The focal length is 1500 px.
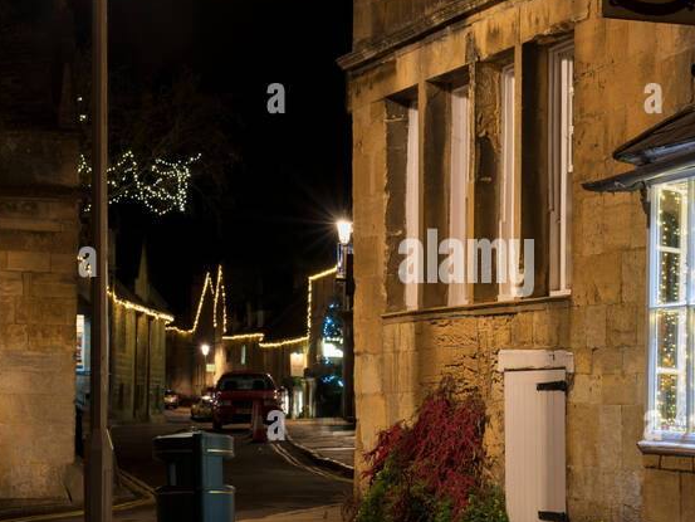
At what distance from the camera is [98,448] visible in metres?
13.2

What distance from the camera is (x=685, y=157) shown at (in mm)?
11403

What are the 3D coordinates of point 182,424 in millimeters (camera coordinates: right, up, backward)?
(-6935, -6925, -63959)

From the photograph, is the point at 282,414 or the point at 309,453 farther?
the point at 282,414

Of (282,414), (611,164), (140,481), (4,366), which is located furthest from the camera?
(282,414)

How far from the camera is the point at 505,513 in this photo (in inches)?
619

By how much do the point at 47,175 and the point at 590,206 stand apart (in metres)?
11.6

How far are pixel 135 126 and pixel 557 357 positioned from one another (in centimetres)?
2628

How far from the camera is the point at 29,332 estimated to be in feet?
75.7

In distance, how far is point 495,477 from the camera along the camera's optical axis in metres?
16.1

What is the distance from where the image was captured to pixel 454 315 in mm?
17227

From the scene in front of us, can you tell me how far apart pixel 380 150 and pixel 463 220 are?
6.47 ft

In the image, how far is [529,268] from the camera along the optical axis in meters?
15.8

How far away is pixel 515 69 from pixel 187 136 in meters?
24.7

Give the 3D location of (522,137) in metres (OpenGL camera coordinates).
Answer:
(1.85, 1.30, -15.84)

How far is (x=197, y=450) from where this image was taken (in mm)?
11750

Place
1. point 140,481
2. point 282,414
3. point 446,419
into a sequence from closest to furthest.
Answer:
point 446,419 < point 140,481 < point 282,414

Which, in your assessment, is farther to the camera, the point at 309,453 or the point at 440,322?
the point at 309,453

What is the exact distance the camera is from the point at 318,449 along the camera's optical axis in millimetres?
38014

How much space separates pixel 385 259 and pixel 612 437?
19.4 feet

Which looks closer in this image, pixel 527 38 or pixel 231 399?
pixel 527 38

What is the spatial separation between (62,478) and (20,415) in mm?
1189

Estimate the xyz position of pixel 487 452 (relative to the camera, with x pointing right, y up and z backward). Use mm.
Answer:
(1525, -2092, -16296)
